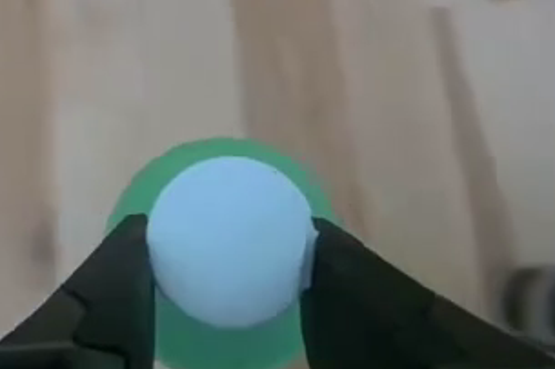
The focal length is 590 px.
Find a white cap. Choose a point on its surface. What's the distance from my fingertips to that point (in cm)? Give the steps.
Where the fingertips would meet: pixel (248, 243), depth: about 11.0 cm
White cap: pixel (232, 228), depth: about 9.2 cm
Forward = object depth - fingertip depth = 9.2 - 11.0 = -1.8 cm
Right of the fingertips: about -0.4 cm
Down from the fingertips: about -0.5 cm
Total distance = sqrt(forward^2 + right^2 + down^2) = sqrt((-1.8)^2 + (-0.4)^2 + (-0.5)^2) = 1.9 cm
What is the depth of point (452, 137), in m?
0.26
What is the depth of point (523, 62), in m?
0.26
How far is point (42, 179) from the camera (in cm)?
26.7
